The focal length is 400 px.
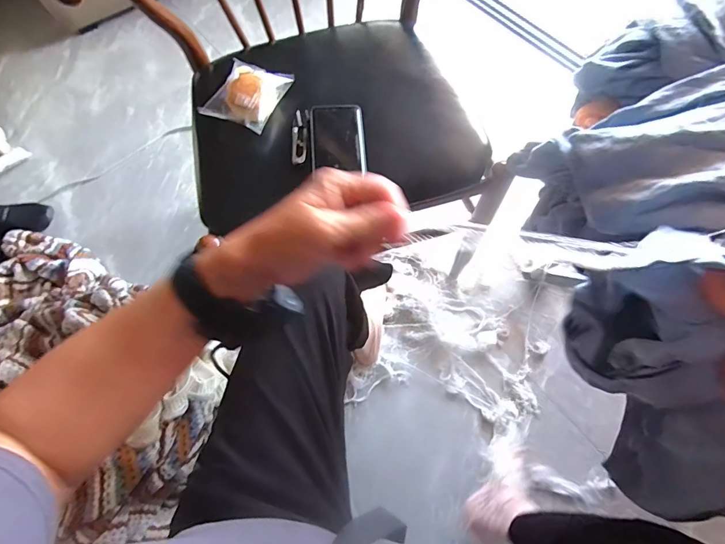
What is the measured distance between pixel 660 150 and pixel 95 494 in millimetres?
925

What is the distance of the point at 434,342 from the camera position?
88.1 centimetres

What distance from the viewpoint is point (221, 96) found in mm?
582

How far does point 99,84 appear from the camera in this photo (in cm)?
119.5

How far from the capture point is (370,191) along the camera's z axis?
27.2cm

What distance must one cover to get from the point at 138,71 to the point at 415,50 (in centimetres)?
98.2

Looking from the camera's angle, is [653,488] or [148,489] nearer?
[653,488]

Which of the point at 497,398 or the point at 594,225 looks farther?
the point at 497,398

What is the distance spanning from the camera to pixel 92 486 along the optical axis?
0.69 m

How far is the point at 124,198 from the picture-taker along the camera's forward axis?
1.05 m

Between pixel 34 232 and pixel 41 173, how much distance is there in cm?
20.7

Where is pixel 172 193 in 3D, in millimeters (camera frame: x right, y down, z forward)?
(-505, -209, 1072)

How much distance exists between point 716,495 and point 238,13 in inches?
66.28

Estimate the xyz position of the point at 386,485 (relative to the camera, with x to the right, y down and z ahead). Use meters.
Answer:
(0.047, 0.416, 0.789)

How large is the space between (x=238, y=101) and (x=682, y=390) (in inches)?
23.46

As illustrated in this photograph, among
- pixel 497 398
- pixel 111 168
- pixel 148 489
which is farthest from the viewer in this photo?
pixel 111 168

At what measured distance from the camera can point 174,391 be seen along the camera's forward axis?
0.76 metres

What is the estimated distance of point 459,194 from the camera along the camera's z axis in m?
0.61

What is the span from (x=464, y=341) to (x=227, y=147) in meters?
0.61

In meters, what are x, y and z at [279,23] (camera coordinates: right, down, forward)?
(-0.274, -0.816, 1.312)

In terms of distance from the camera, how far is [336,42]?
69.3 cm

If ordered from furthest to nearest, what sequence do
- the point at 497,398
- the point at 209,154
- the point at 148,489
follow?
the point at 497,398
the point at 148,489
the point at 209,154

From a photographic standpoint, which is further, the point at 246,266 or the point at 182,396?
the point at 182,396
